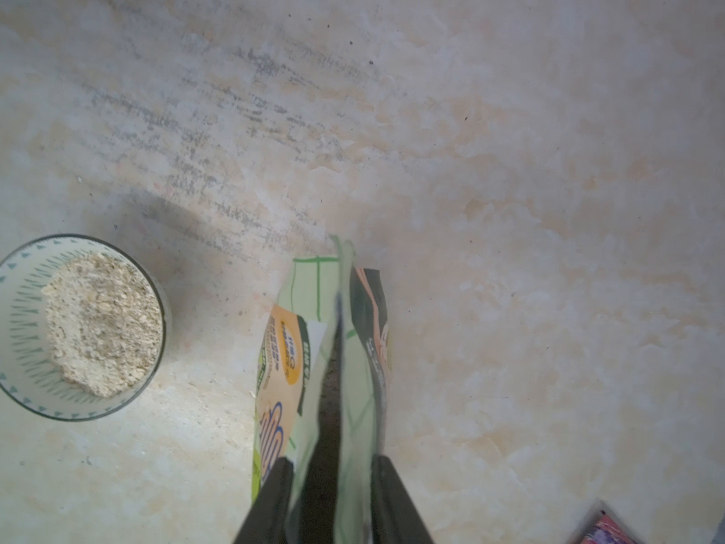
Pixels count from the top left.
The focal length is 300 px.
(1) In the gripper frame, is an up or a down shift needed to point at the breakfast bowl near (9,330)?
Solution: down
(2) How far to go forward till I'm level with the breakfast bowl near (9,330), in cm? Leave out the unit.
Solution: 10.6
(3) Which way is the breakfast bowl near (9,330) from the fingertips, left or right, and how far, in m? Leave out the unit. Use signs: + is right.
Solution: -0.222
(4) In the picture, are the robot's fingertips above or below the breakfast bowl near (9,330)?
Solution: below
